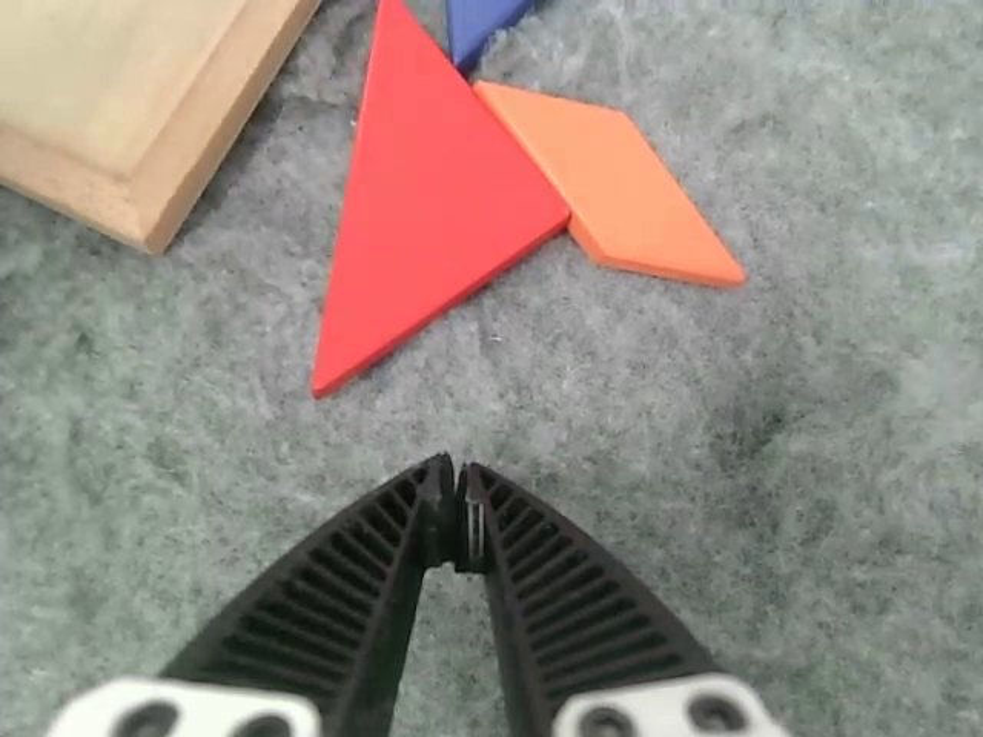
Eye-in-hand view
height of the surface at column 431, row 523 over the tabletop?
roughly 0.030 metres
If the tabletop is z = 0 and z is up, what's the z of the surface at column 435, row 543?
roughly 0.028 metres
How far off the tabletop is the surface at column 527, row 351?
roughly 0.000 metres
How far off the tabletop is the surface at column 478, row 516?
roughly 0.029 metres
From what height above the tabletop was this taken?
roughly 0.149 metres
